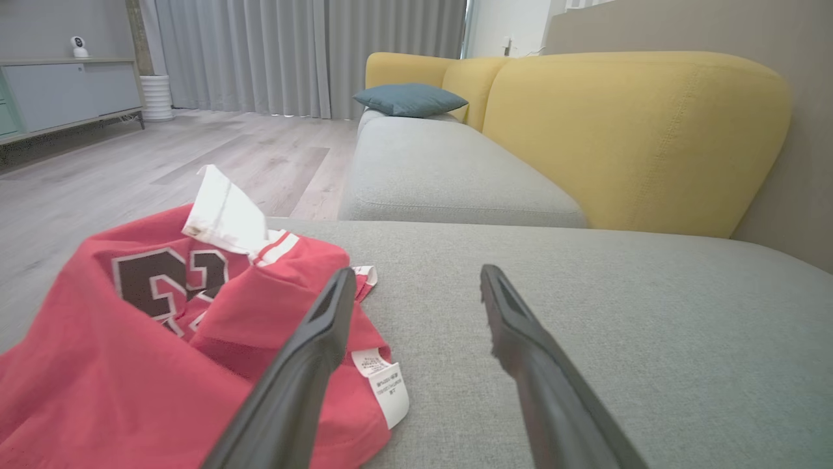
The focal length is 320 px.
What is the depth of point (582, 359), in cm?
26.2
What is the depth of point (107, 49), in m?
2.31
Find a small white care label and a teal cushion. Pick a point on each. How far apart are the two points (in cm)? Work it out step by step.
Small white care label: pixel (381, 384), depth ≈ 20.5 cm
Teal cushion: pixel (410, 99), depth ≈ 162.4 cm
Difference across the image ≈ 84.8 cm
Depth difference = 162.4 - 20.5 = 141.9 cm
Total distance = √(difference across the image² + depth difference²) = √(84.8² + 141.9²) = 165.3 cm
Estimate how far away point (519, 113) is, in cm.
119.8
